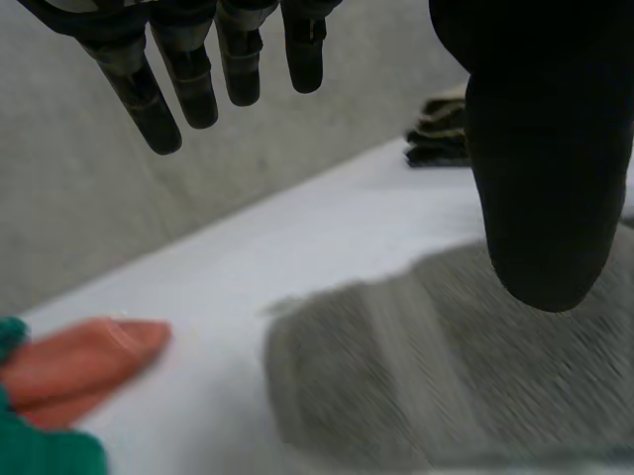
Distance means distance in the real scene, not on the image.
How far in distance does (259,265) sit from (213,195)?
0.291 metres

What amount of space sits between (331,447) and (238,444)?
6.3cm

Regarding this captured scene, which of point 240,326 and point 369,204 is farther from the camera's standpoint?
point 369,204

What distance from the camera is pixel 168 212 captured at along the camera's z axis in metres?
0.671

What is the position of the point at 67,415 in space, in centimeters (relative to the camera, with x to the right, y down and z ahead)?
(-18.4, 12.8, 28.3)

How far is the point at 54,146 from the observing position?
55.5cm

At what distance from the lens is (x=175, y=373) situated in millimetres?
318

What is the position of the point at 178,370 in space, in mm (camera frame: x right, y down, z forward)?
(-115, 108, 320)

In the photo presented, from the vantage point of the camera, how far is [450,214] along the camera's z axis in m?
0.467

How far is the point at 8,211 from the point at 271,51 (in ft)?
1.694

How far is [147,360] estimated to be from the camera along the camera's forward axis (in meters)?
0.314

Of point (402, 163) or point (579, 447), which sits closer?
point (579, 447)

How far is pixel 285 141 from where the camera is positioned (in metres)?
0.796

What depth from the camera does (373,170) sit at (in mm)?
757

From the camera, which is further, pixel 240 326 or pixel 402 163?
pixel 402 163

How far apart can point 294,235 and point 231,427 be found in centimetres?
32.1

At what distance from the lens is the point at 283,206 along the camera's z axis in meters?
0.703
